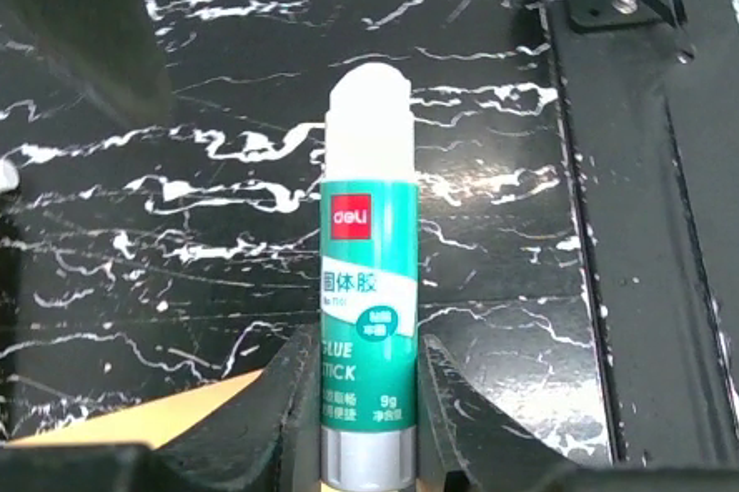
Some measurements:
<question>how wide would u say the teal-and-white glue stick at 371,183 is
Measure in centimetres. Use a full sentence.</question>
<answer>The span of the teal-and-white glue stick at 371,183 from edge to edge is 1.8 centimetres.</answer>
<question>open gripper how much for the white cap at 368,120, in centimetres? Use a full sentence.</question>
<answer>The white cap at 368,120 is approximately 1.7 centimetres in width.</answer>
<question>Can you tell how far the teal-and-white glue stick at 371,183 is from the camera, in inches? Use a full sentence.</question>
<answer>Measured from the camera, the teal-and-white glue stick at 371,183 is 4.8 inches away.</answer>
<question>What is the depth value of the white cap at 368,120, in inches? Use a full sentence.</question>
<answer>The range from the camera to the white cap at 368,120 is 4.8 inches.</answer>
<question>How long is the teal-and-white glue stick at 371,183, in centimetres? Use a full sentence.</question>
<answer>The length of the teal-and-white glue stick at 371,183 is about 8.1 centimetres.</answer>
